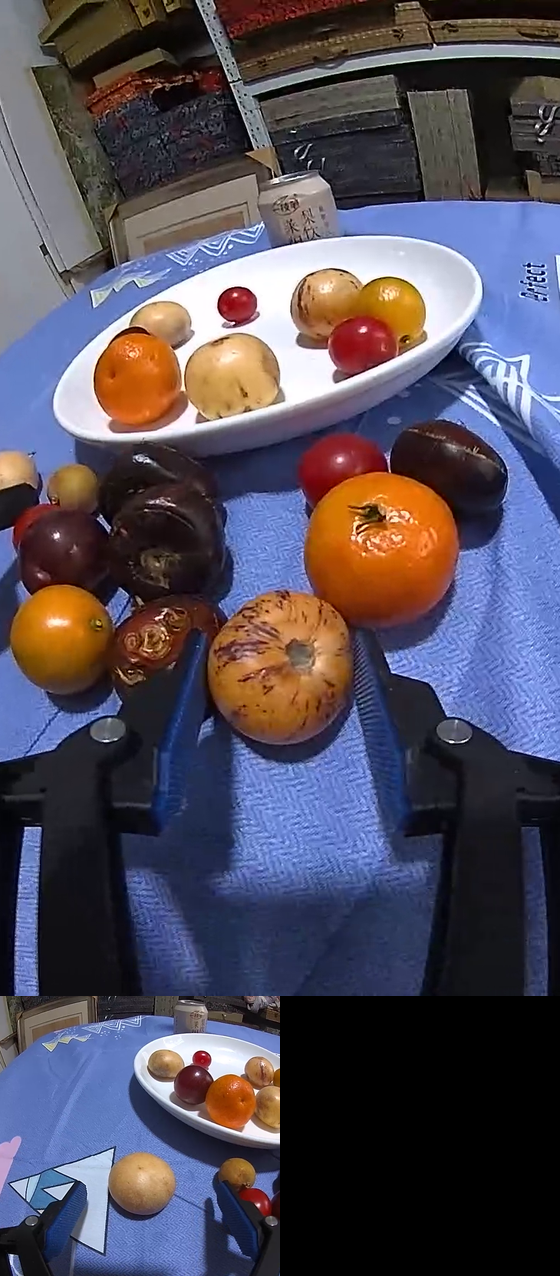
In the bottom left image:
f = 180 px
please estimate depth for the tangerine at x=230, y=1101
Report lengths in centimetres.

13.4

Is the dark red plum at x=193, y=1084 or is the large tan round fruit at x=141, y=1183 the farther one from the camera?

dark red plum

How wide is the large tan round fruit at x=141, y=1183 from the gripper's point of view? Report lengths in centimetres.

4.4

